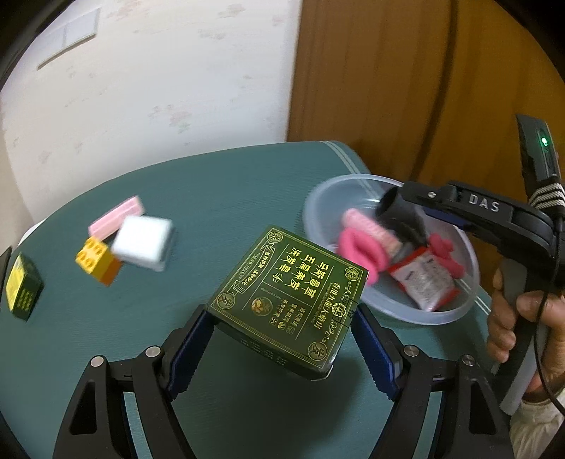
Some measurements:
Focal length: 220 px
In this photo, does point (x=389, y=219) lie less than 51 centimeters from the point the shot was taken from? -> yes
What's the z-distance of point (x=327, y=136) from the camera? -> 44.7 centimeters
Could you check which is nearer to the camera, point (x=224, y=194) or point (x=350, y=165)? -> point (x=224, y=194)
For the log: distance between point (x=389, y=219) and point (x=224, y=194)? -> 19.9 centimeters
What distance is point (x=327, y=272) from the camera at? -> 11.3 centimeters
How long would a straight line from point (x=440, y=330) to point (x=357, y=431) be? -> 13.1 centimeters
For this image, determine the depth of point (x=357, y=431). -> 11.8 centimeters
